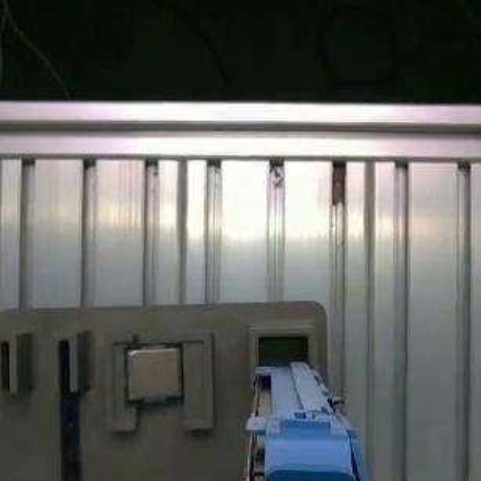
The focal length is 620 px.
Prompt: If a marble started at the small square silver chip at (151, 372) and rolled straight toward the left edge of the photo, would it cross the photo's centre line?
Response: No.

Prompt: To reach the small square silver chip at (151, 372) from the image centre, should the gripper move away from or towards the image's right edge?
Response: Away from.

